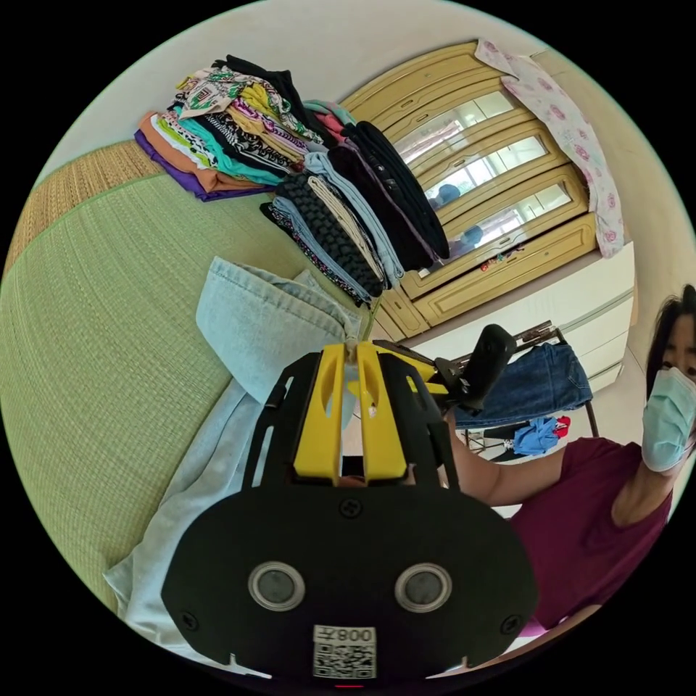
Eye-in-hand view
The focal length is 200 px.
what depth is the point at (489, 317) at 73 inches or so.
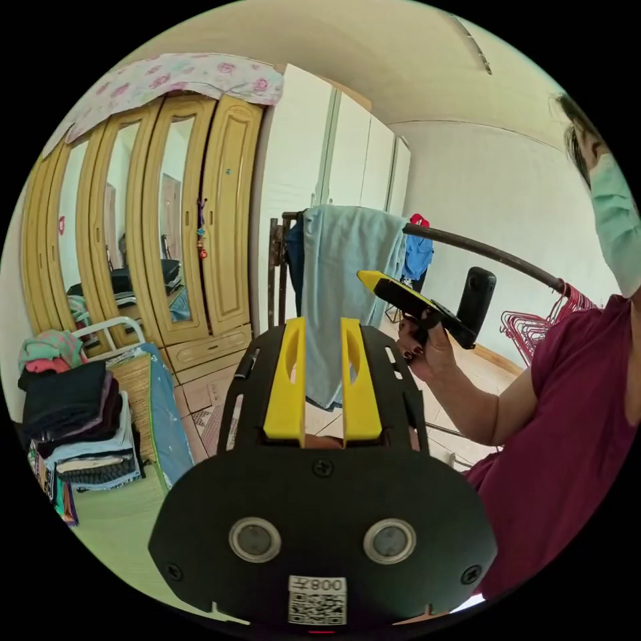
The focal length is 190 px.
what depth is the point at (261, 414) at 3 inches or so.
